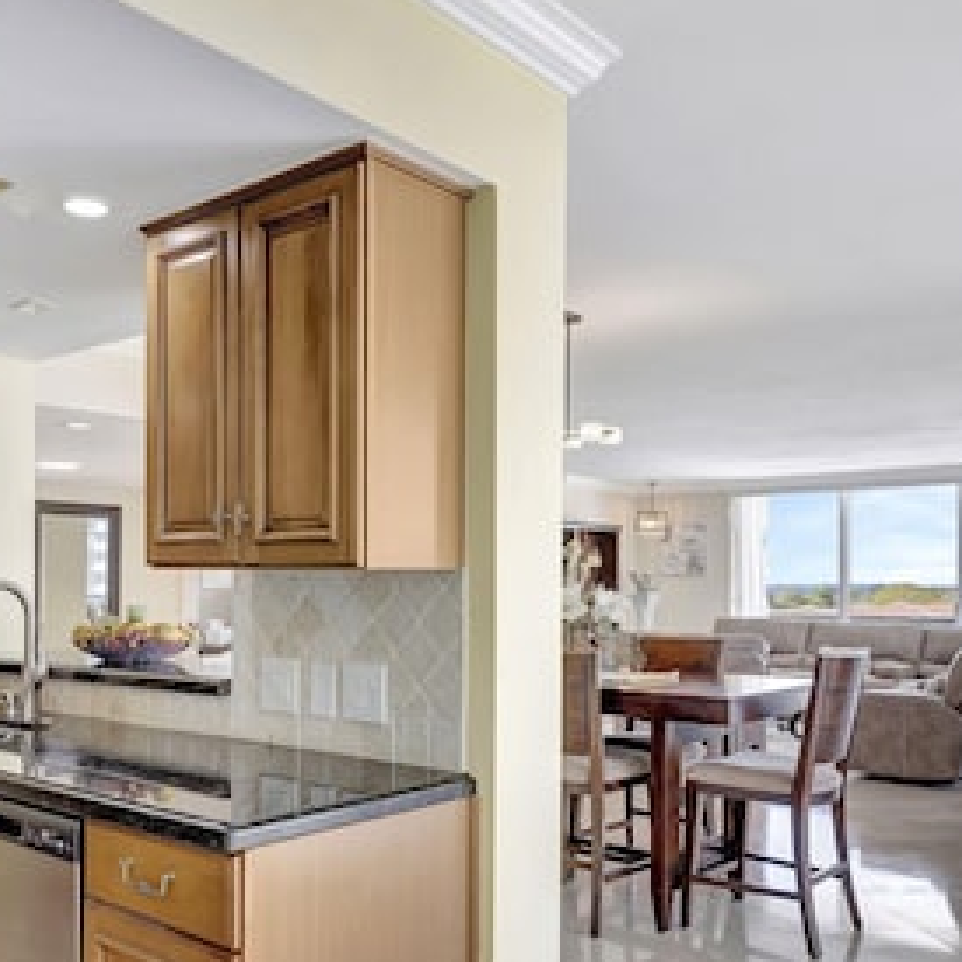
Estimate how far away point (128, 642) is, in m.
3.314
